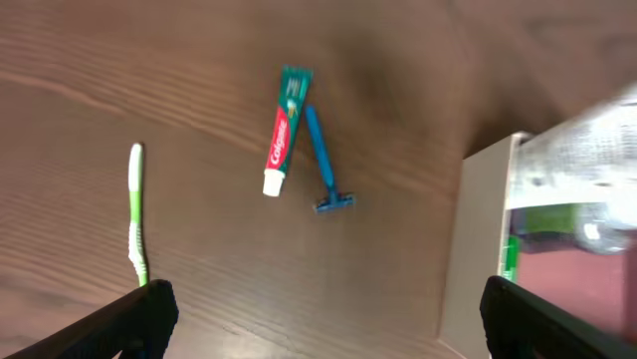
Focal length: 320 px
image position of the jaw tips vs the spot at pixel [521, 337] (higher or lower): Higher.
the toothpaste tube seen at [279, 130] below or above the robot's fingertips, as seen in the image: Above.
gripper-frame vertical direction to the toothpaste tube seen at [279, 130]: Down.
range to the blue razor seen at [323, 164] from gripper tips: 237mm.
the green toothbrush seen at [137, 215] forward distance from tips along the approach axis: 201mm.
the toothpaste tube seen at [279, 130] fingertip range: 251mm.
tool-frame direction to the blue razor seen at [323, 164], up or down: Down.
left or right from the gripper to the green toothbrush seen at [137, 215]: Left.
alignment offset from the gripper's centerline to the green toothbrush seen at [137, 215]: Left 183mm, down 100mm.
